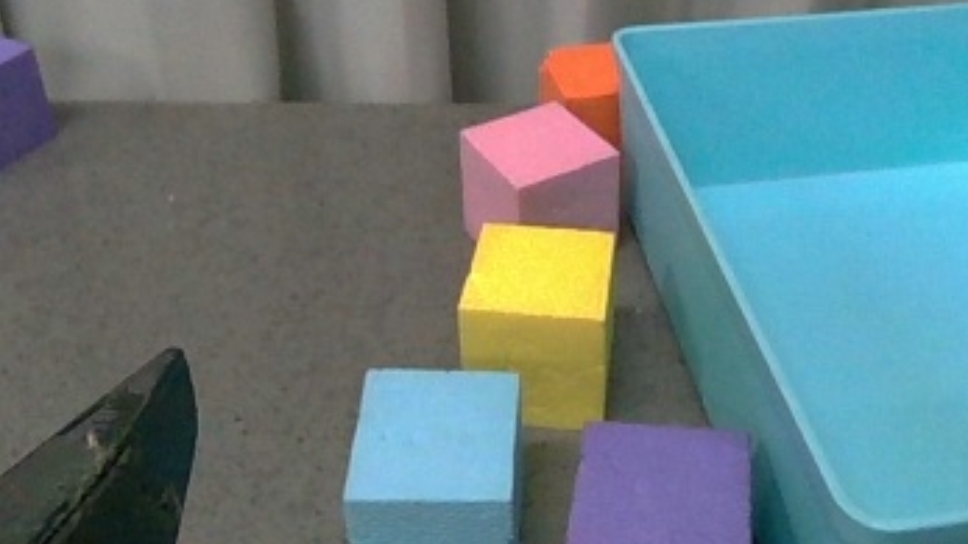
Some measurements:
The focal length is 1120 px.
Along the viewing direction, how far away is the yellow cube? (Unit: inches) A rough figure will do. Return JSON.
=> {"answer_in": 17}
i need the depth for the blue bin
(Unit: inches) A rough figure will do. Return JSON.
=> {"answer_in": 23}
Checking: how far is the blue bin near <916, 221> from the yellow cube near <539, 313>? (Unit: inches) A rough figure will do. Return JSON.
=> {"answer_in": 10}
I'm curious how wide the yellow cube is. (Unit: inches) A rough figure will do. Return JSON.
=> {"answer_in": 2}
